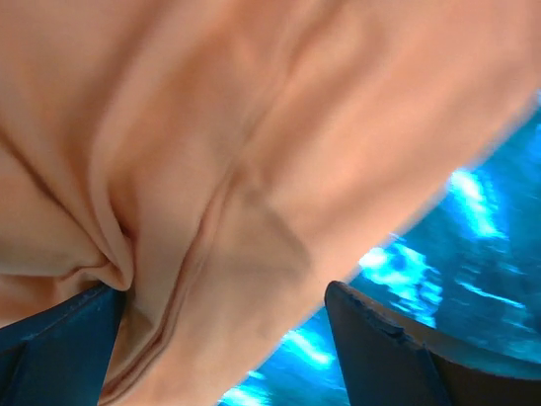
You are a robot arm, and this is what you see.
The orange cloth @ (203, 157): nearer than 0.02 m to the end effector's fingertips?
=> Nope.
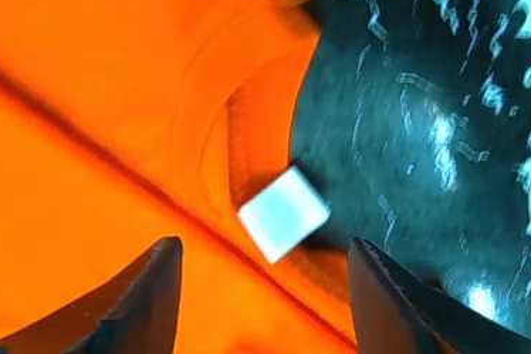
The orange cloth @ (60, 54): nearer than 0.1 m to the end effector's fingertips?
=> Nope.
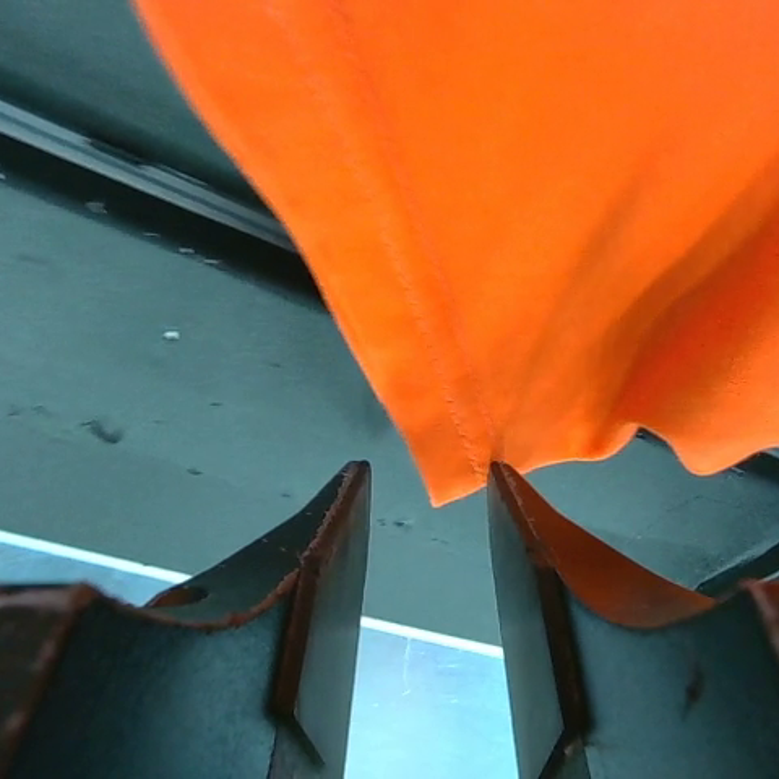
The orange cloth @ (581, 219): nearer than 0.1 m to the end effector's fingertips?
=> Yep.
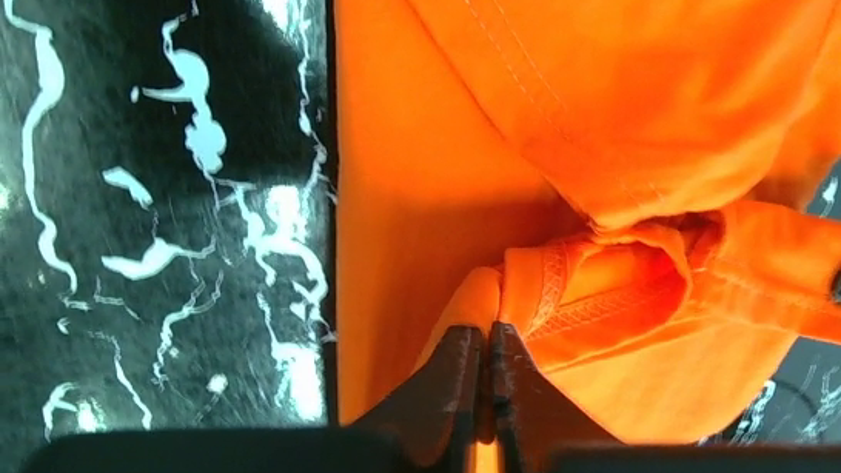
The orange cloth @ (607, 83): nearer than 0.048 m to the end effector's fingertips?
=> Nope.
